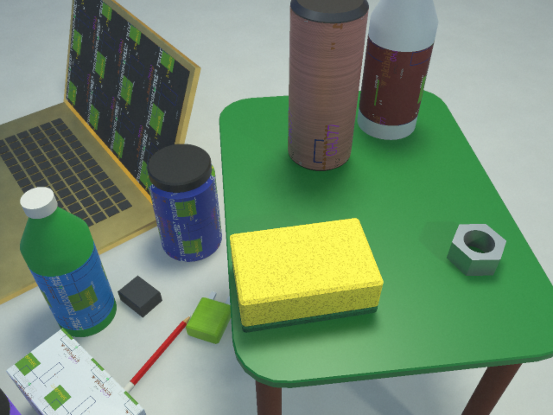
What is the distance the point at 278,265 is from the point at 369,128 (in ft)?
0.631

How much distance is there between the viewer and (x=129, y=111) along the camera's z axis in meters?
0.757

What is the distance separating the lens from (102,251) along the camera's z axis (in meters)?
0.696

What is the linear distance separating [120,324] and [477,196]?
16.66 inches

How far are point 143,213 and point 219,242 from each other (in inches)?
4.72

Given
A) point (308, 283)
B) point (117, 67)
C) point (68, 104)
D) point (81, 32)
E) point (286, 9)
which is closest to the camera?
point (308, 283)

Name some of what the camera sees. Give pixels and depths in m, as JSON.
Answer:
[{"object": "laptop", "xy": [96, 134], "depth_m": 0.850}, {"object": "charger", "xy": [209, 319], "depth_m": 0.606}]

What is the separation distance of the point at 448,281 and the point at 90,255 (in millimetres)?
362

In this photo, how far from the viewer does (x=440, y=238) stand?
0.386 metres

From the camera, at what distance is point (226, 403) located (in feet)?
1.828

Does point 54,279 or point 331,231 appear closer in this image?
point 331,231

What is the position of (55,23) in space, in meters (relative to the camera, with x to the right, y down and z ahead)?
(-0.479, -0.398, 1.161)

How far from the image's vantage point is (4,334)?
2.021 feet

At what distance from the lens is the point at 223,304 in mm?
620

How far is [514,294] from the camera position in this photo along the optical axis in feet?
1.151

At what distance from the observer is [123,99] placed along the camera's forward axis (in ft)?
2.508

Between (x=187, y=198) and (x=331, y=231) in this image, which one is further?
(x=187, y=198)

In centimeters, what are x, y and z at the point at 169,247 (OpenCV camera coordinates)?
(-13.4, 5.1, 67.4)
